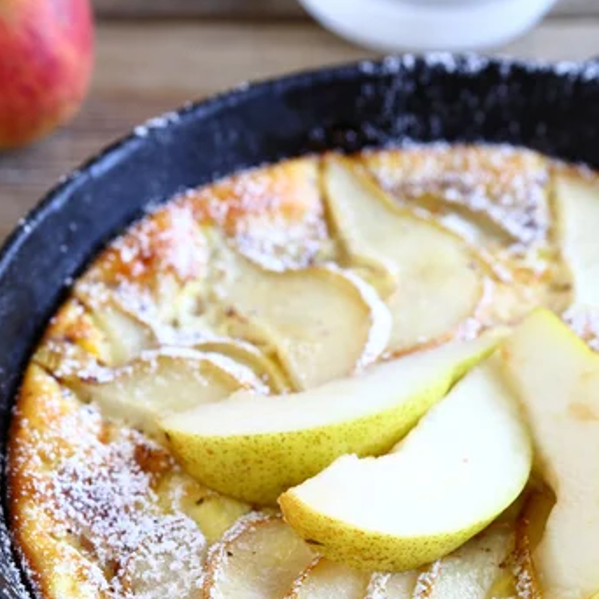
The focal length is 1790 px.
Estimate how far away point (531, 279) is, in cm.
63.2
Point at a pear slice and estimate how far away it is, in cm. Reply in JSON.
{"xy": [314, 422], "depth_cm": 54.7}
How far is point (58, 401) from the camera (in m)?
0.586
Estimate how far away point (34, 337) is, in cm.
61.4
